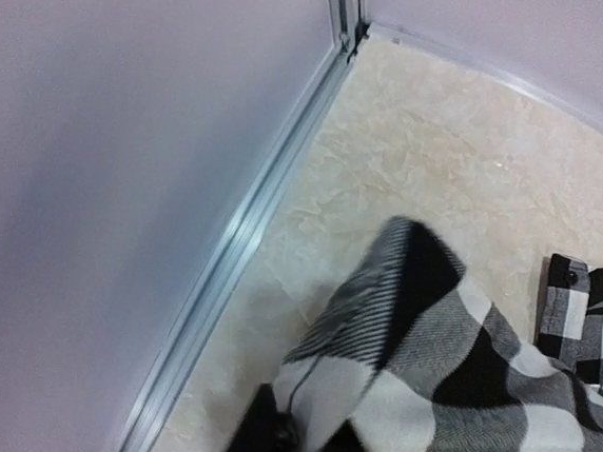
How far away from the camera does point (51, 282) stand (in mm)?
165

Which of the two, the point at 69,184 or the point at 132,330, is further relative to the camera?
the point at 132,330

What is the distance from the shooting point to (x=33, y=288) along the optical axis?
0.503 feet

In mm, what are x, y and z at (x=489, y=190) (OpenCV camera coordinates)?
(165, -30, 285)

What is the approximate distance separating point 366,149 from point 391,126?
0.03 metres

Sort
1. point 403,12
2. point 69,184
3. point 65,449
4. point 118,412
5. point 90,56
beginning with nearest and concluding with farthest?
point 90,56 → point 69,184 → point 65,449 → point 118,412 → point 403,12

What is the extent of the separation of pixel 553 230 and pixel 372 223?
0.554ft

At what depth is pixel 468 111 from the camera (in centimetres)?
30.6

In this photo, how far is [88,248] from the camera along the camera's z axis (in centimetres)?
18.5

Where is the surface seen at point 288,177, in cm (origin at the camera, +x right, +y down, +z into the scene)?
(-1.2, -4.3, 31.4)

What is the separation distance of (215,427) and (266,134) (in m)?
0.26

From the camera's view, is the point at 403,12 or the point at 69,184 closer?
the point at 69,184

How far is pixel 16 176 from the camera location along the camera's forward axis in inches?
4.87

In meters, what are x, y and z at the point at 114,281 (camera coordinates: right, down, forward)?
(-0.126, 0.039, 0.218)

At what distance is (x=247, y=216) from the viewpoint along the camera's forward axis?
1.021ft

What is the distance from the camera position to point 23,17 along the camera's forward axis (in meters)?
0.09

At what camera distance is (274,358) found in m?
0.28

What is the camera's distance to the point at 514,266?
26.6 cm

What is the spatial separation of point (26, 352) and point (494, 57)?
0.47 m

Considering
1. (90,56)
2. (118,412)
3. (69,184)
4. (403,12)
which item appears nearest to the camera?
(90,56)

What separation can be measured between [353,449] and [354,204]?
24.7 cm

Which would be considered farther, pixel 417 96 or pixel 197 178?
pixel 417 96

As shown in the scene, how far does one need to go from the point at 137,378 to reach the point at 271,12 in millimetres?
332
